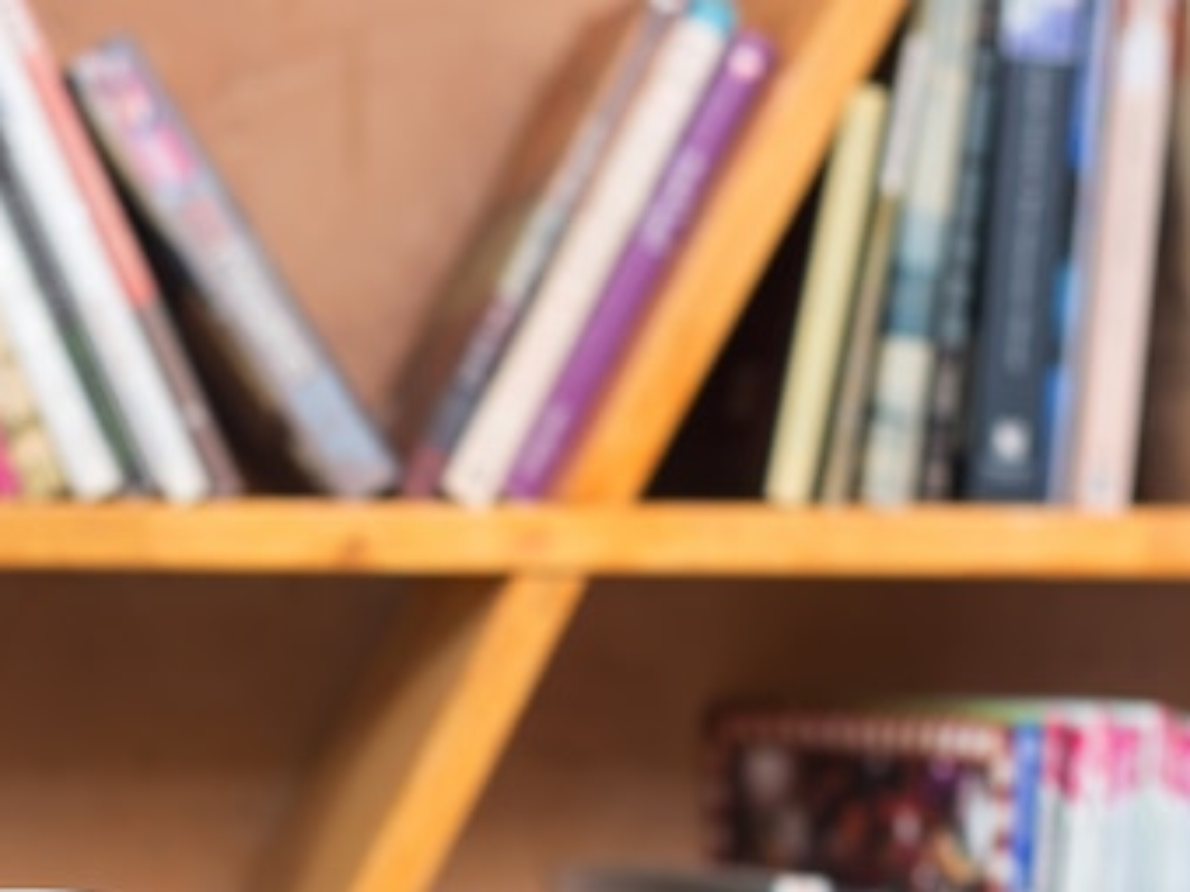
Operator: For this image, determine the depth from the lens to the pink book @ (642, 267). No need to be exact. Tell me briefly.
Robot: It's 5 ft away.
